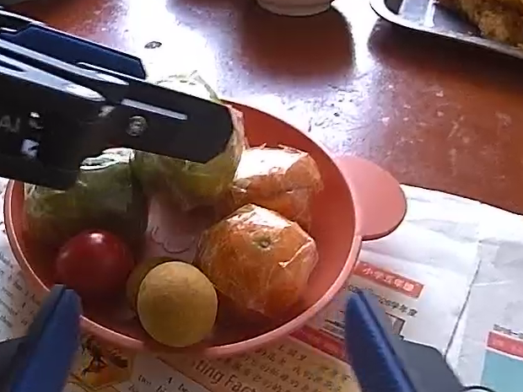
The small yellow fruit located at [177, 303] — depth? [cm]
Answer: 15.6
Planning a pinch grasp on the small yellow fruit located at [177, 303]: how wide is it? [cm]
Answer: 2.6
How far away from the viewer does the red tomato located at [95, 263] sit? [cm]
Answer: 18.2
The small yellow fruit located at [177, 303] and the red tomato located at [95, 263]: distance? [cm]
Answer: 4.2
